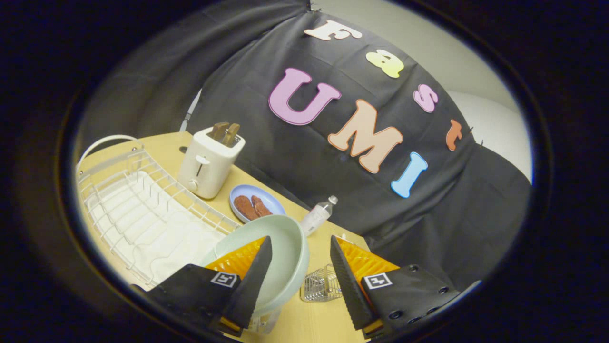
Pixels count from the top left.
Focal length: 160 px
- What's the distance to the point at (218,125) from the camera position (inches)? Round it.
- 15 inches
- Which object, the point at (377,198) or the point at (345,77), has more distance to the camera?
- the point at (377,198)
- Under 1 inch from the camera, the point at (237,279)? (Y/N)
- N
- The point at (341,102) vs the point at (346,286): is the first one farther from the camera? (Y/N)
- Y
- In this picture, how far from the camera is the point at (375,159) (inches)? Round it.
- 30 inches
